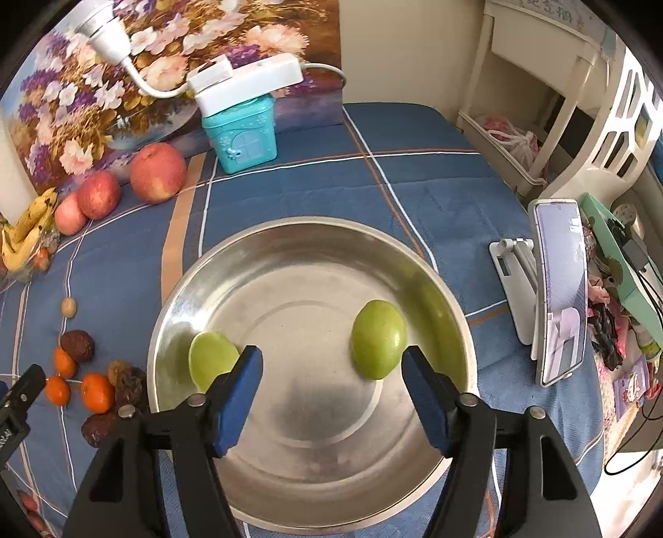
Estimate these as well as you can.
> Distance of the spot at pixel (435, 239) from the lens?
22.8 centimeters
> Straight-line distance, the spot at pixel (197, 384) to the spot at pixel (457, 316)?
18.7 centimeters
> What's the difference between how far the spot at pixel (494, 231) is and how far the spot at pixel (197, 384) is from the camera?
8.7 centimeters
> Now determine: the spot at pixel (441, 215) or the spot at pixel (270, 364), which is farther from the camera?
the spot at pixel (441, 215)
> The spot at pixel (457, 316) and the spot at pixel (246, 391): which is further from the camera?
the spot at pixel (457, 316)
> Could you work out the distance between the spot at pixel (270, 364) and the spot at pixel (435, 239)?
18.5 centimeters
